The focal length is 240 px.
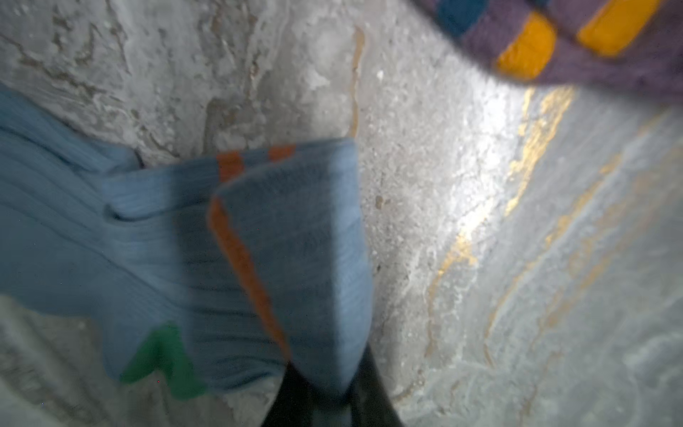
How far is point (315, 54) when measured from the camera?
2.61 inches

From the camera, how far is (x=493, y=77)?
0.062 metres

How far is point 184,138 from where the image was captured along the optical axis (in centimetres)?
8.0

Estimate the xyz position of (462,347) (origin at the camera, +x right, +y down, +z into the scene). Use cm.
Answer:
(4.9, 5.3, 9.2)

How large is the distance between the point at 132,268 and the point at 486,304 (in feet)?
0.436

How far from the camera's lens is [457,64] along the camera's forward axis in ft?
0.205

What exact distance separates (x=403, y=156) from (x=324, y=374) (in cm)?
5.9

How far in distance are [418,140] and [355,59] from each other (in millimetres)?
28

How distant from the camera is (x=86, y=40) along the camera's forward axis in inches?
2.92

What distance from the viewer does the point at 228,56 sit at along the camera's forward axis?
0.070 metres

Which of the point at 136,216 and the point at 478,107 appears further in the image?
the point at 136,216

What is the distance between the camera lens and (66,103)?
0.270 feet

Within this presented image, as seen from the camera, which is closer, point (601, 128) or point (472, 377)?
point (601, 128)

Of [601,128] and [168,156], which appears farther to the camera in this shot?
[168,156]

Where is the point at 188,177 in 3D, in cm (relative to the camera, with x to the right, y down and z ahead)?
(-4.9, -0.7, 8.0)

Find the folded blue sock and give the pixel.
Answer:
(259,240)

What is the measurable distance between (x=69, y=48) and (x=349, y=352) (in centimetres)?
12.1

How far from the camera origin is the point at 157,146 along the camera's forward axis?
0.083 meters
